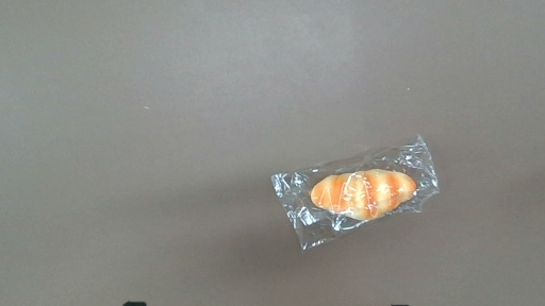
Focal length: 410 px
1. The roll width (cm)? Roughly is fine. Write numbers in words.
seven centimetres
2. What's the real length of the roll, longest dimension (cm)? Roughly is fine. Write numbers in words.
fourteen centimetres
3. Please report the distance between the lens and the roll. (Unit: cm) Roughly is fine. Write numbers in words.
fifty-two centimetres
